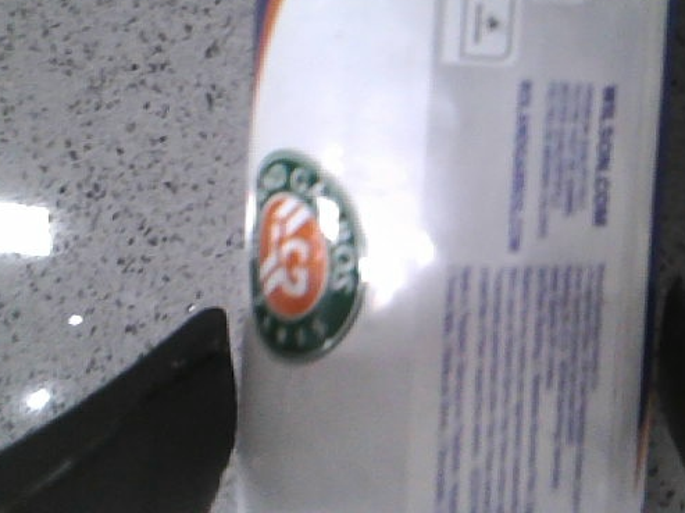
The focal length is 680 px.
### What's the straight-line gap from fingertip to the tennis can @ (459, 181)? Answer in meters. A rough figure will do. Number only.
0.04

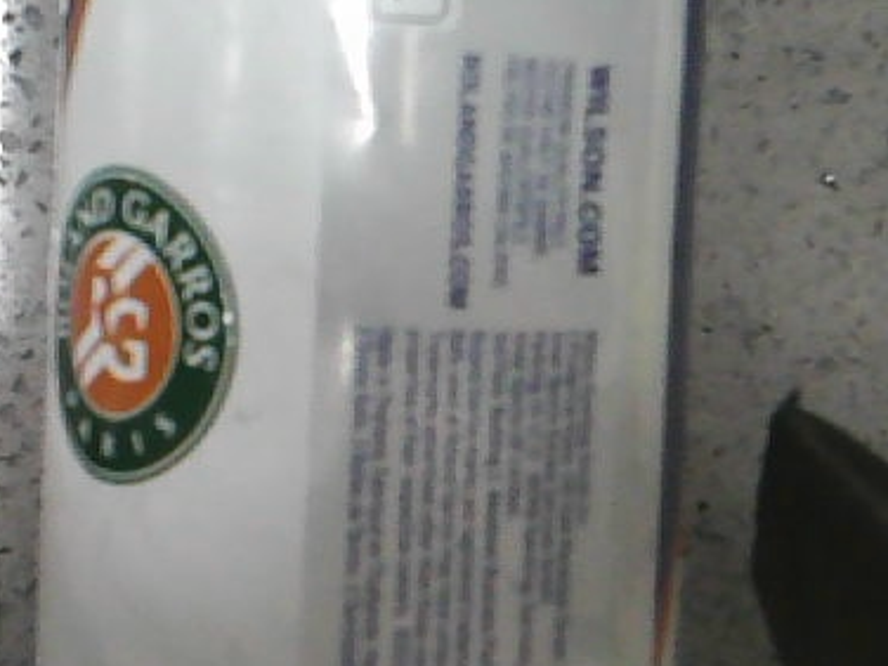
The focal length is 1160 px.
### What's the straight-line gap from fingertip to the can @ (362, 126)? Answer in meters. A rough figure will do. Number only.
0.04

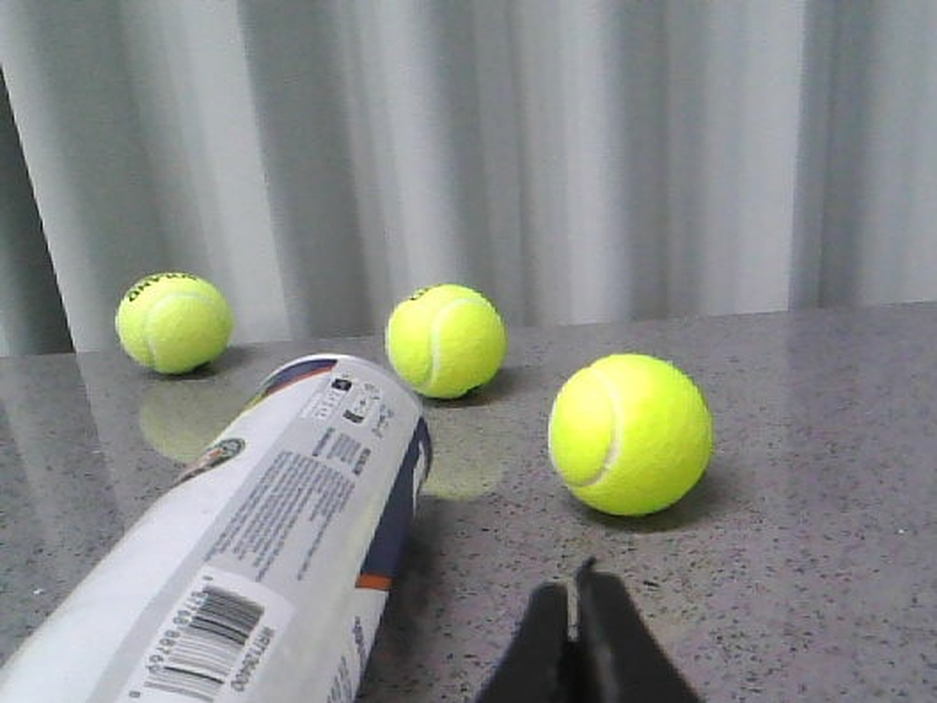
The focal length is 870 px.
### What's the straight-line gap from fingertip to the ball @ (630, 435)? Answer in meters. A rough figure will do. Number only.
0.22

